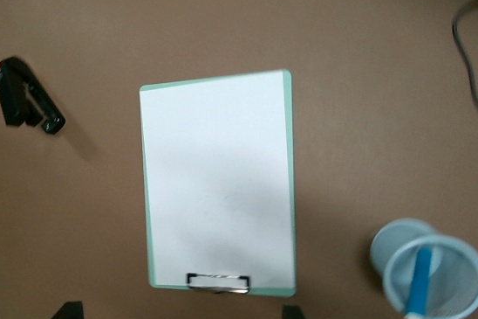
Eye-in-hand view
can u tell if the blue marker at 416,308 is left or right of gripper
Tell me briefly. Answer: For alignment with the blue marker at 416,308, the direction of travel is right.
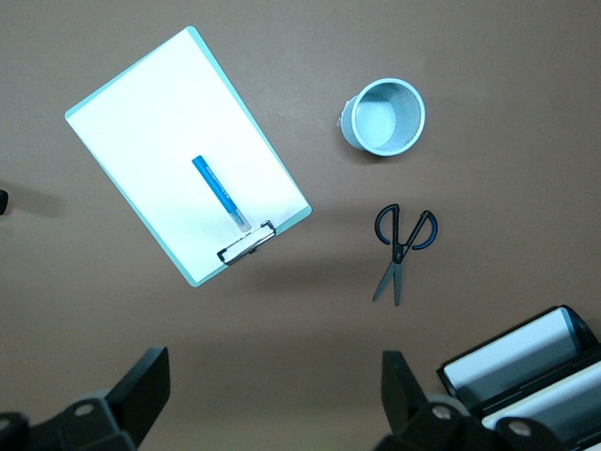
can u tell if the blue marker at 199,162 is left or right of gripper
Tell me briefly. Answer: For alignment with the blue marker at 199,162, the direction of travel is left.
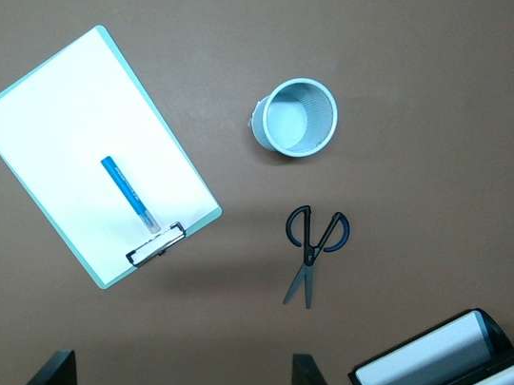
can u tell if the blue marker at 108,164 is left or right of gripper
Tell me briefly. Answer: For alignment with the blue marker at 108,164, the direction of travel is left.
